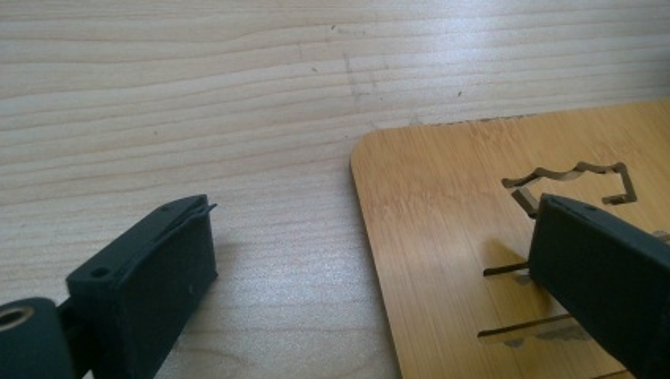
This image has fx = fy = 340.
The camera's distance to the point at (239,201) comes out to 11.0 centimetres.
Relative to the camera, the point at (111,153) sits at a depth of 11.5 centimetres.
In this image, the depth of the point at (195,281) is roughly 7.8 centimetres.
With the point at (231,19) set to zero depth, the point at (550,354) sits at -6.3 centimetres.
